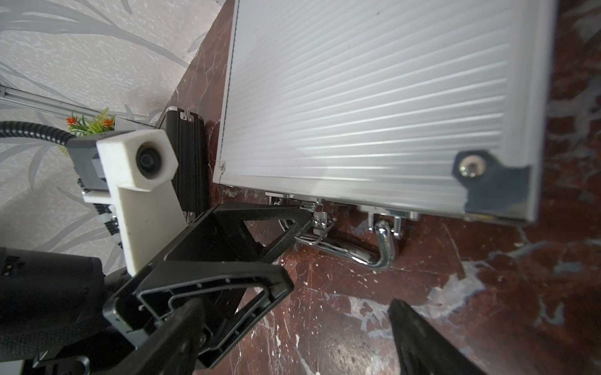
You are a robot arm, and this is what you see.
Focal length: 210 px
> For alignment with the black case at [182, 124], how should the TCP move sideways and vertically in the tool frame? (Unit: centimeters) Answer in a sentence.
Jog 19.2 cm left and 1.9 cm up.
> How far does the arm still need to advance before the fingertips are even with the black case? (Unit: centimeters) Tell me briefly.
About 30.3 cm, forward only.
